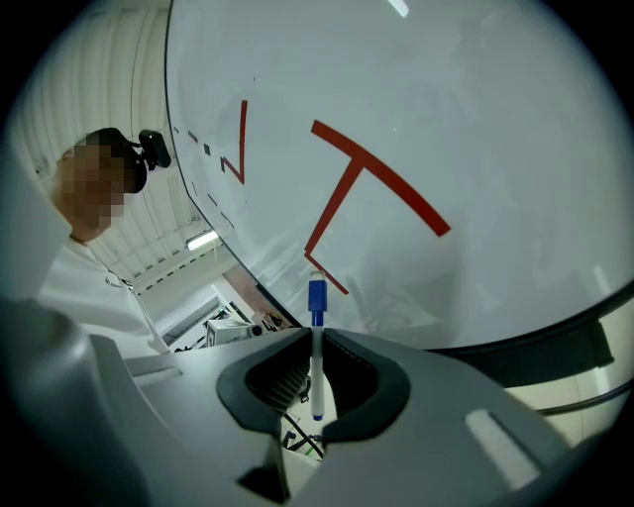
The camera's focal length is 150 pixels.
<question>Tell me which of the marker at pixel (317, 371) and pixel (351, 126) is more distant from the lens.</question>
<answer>The marker at pixel (317, 371) sits farther back.</answer>
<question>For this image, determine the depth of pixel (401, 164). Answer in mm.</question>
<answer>Its depth is about 78 millimeters.</answer>
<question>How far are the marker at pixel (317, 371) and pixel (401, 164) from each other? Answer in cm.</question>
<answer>Looks like 16.2 centimeters.</answer>
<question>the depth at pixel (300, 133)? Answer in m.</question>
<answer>Roughly 0.105 meters.</answer>
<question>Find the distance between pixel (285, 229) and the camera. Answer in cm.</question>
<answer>About 19.9 centimeters from the camera.</answer>
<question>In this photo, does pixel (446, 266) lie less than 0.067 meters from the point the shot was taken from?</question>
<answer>No</answer>
